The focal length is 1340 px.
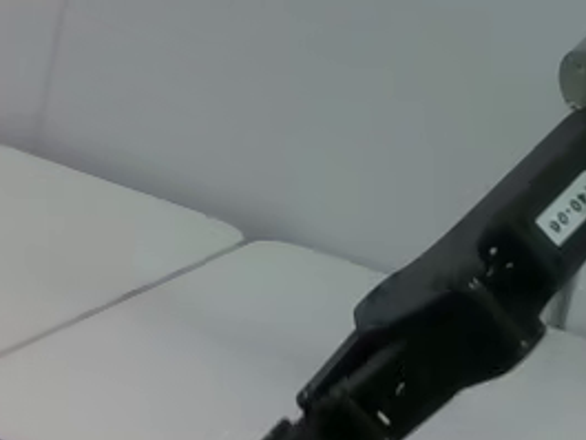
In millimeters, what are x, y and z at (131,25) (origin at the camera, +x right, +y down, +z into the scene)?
(-109, -132, 908)

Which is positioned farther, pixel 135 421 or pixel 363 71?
pixel 363 71

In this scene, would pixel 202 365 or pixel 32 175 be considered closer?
pixel 202 365

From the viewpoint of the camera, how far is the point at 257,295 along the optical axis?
30.64 inches

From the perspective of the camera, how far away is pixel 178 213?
89.4cm

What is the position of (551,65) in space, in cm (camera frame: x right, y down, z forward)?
(15.8, -9.4, 81.4)

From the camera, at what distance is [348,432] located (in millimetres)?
441

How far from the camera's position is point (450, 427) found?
0.66 m

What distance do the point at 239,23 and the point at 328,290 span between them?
19.4 cm

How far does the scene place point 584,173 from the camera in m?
0.43

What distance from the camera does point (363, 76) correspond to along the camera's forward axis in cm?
85.7

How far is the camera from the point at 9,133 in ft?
3.15

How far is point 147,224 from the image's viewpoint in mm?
858

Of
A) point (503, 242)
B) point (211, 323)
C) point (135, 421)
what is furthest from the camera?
point (211, 323)

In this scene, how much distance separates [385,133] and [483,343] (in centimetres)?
44.6

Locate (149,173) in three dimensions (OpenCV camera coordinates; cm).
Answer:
(-9.8, -3.2, 92.5)

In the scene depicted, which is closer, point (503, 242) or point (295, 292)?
point (503, 242)

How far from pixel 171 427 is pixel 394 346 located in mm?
186

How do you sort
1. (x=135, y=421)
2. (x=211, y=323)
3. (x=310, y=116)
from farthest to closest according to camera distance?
(x=310, y=116), (x=211, y=323), (x=135, y=421)

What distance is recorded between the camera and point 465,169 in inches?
33.31

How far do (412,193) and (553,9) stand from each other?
148 millimetres

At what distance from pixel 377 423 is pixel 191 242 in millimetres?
419
